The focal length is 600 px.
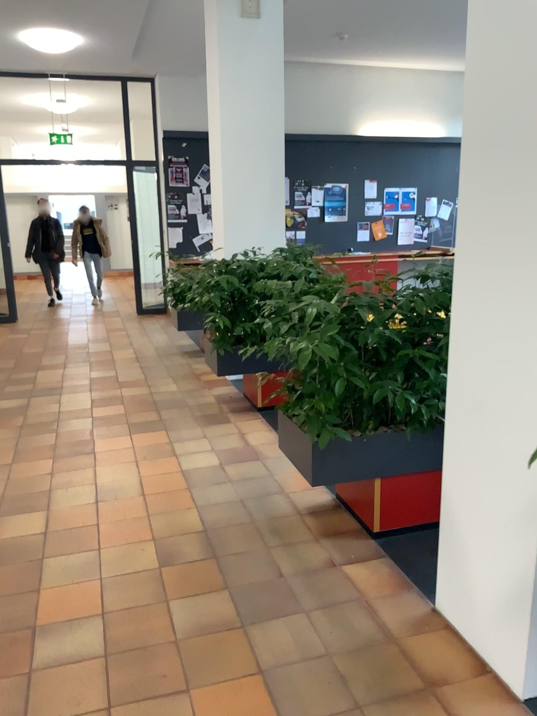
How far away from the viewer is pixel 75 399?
491cm

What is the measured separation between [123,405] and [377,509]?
2534mm

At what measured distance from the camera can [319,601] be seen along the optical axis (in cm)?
237

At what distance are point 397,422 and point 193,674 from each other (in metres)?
1.40

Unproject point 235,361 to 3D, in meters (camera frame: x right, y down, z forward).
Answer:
(-0.26, 0.08, 4.74)

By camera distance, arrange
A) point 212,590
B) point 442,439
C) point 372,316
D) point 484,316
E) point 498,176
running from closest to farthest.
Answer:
point 498,176 < point 484,316 < point 442,439 < point 212,590 < point 372,316

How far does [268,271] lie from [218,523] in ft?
4.30

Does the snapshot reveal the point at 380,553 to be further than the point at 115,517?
No

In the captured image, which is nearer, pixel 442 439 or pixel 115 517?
pixel 442 439

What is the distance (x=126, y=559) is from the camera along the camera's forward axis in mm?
2686

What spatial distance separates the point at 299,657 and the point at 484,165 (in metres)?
1.74

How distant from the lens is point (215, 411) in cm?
464

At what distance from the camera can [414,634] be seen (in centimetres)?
218

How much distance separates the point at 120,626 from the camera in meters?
2.25

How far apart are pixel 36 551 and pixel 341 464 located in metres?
1.47

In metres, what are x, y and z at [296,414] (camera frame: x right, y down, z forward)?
(0.13, 0.29, 2.69)

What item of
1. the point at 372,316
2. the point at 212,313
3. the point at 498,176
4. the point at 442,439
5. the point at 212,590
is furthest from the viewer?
the point at 212,313

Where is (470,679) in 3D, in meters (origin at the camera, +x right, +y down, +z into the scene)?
(0.67, 1.09, 1.97)

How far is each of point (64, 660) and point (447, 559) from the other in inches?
55.8

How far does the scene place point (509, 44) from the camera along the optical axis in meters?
1.70

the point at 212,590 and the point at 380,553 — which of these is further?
the point at 380,553

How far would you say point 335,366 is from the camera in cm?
257

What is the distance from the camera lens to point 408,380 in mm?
2830
